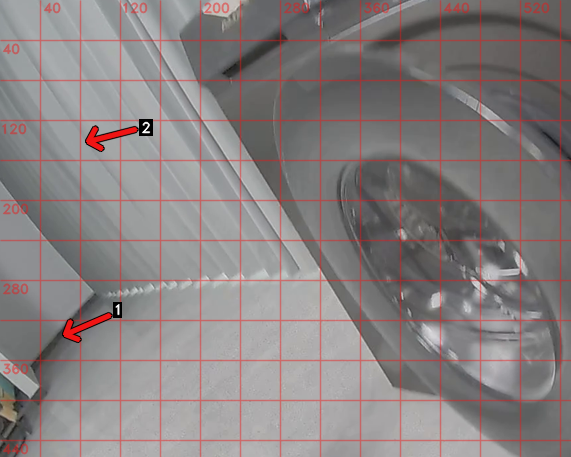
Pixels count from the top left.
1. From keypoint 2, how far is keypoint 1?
9 ft
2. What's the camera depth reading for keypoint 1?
11 ft
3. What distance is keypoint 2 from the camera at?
6 ft
